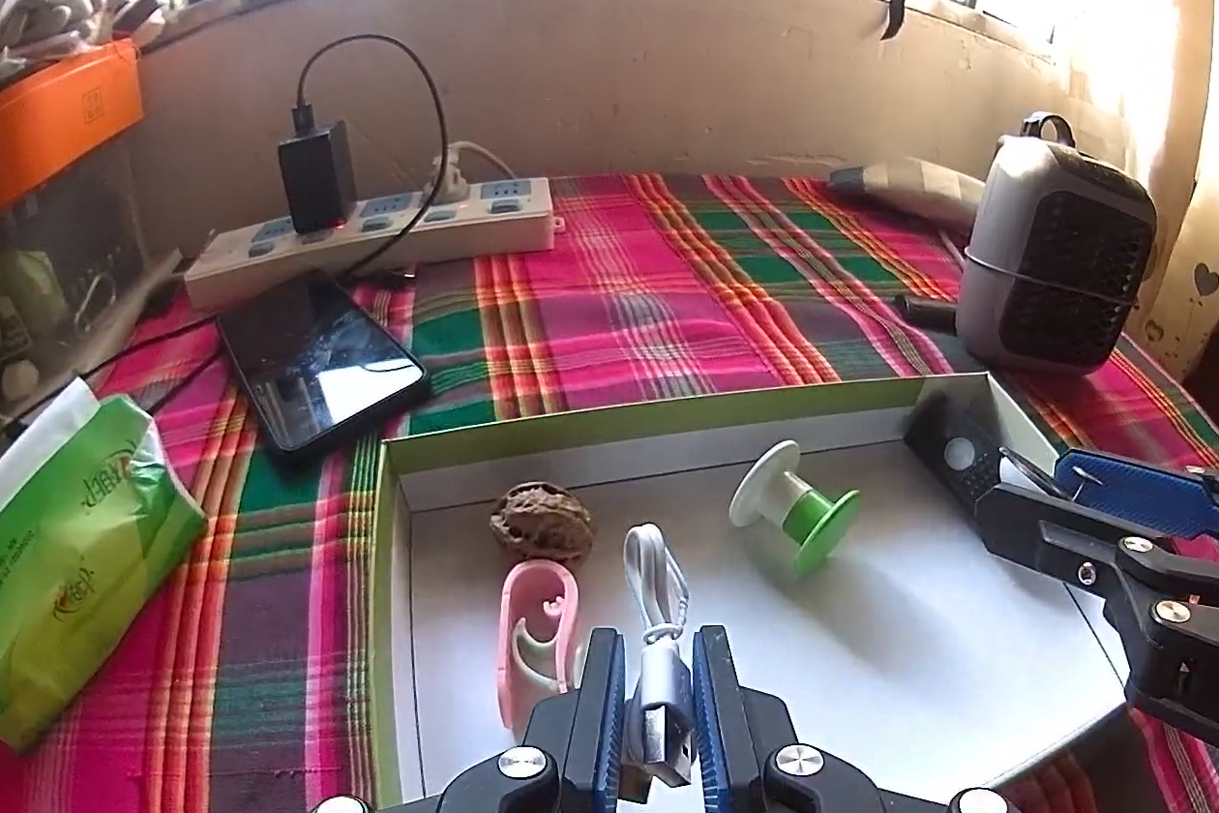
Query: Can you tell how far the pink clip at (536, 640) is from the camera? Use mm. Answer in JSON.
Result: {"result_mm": 161}
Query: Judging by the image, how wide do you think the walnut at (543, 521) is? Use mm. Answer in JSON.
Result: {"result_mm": 32}
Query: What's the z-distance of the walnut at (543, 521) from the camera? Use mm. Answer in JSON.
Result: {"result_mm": 170}
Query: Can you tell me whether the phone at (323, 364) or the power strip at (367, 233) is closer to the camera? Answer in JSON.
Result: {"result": "phone"}
